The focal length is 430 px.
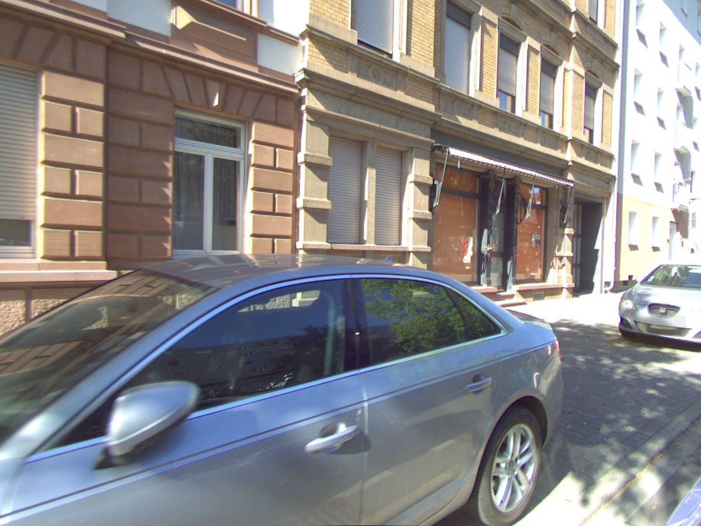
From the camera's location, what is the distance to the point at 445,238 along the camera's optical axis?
1113cm

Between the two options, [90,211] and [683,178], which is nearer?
[90,211]

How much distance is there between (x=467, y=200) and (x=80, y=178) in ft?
29.5

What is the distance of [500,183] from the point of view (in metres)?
12.8

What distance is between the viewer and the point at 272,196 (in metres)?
7.54

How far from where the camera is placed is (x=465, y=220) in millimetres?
11646

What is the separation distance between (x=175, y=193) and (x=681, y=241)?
24.4m

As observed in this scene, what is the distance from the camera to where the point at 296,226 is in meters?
7.92

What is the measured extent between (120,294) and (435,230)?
9617 mm

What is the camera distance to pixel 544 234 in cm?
1415

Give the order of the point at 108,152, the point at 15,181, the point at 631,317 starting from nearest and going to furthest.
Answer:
the point at 15,181 < the point at 108,152 < the point at 631,317

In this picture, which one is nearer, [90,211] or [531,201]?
[90,211]

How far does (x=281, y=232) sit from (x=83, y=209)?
9.73 ft

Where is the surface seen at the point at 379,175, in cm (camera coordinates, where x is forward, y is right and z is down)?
(933, 62, -182)

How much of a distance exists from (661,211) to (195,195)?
20.5m

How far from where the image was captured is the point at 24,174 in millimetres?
5538

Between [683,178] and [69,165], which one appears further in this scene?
[683,178]

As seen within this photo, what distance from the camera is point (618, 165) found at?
1602 centimetres

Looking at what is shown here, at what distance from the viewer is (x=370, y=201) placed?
8858 millimetres

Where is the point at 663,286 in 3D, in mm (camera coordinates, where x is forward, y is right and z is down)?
(7355, 5461, 391)

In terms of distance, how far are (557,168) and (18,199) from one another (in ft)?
45.1

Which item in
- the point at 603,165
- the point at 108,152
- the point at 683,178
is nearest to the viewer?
the point at 108,152

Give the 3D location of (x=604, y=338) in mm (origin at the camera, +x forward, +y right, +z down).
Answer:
(7559, 4524, 1282)
